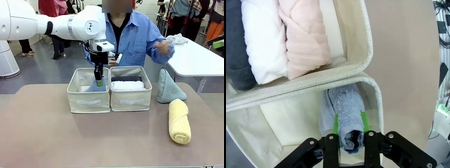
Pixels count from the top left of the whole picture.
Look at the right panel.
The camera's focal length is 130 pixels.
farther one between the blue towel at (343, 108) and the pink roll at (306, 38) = The pink roll
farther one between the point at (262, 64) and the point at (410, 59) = The point at (410, 59)
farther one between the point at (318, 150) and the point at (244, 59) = The point at (244, 59)
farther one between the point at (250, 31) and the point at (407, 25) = The point at (407, 25)
